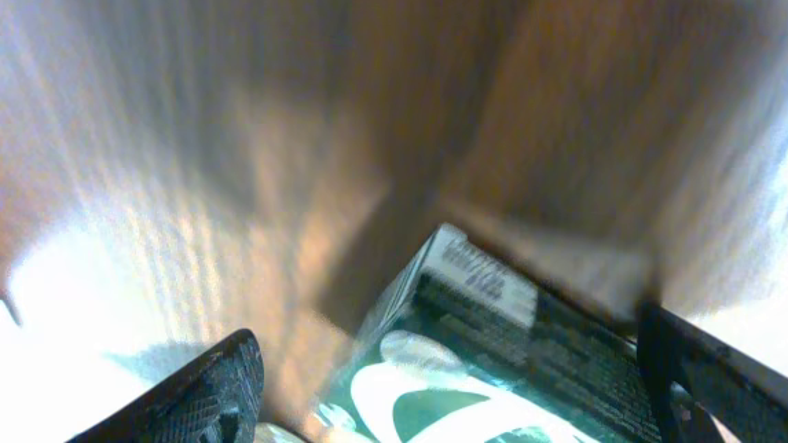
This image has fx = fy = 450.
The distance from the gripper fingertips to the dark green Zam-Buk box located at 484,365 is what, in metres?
0.016
